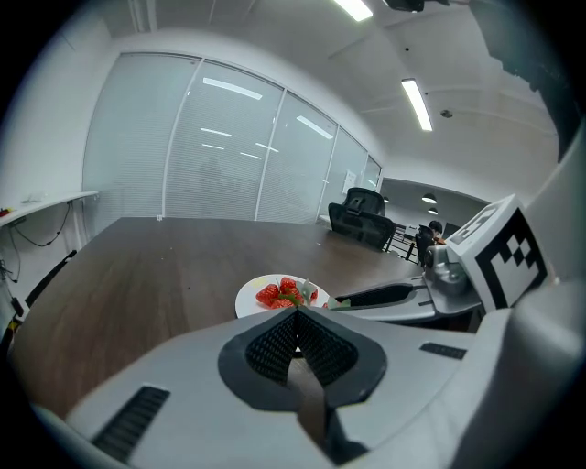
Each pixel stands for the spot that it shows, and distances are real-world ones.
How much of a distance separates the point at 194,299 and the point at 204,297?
15mm

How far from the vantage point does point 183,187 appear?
1.20 m

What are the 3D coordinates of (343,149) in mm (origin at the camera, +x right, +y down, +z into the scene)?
(873, -1523, 2130)

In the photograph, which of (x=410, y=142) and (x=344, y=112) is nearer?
(x=344, y=112)

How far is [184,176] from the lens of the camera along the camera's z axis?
1169mm

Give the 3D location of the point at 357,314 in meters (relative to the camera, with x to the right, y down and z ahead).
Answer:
(0.052, 0.065, 0.100)

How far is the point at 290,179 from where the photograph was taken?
1831 mm

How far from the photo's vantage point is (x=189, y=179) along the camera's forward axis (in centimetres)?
121.0

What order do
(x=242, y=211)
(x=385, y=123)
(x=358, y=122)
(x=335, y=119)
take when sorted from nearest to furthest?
(x=242, y=211)
(x=335, y=119)
(x=358, y=122)
(x=385, y=123)

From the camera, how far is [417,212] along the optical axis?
12.709 feet

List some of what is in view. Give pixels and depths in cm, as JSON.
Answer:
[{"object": "white plate", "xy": [248, 296], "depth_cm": 19.5}]

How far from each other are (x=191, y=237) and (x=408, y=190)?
6061mm

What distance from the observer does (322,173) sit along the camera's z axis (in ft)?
6.82

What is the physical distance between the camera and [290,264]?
1.155ft

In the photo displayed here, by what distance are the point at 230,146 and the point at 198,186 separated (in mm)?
572

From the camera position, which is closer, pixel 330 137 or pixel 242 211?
pixel 242 211

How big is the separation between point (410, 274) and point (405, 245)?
3.30 meters

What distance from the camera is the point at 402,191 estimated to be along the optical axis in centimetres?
427.3
